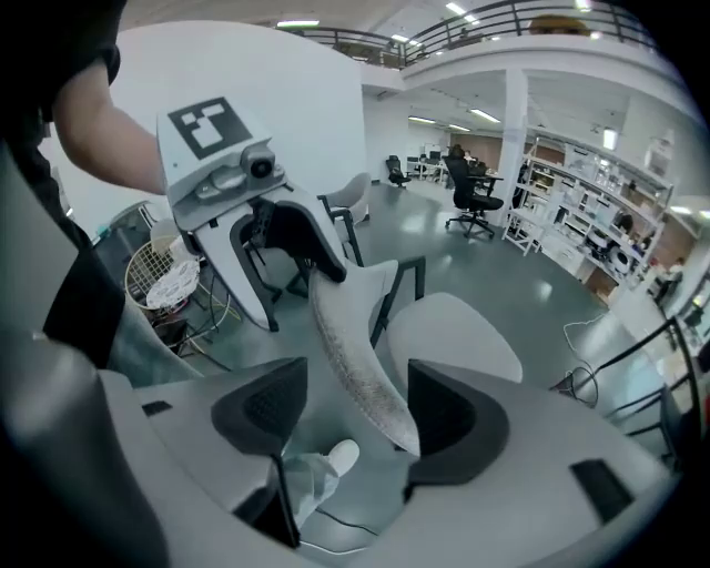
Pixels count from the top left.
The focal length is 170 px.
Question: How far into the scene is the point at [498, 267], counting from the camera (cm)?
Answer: 129.2cm

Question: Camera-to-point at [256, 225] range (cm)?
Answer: 14.2cm

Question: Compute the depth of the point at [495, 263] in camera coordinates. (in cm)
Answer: 133.5cm

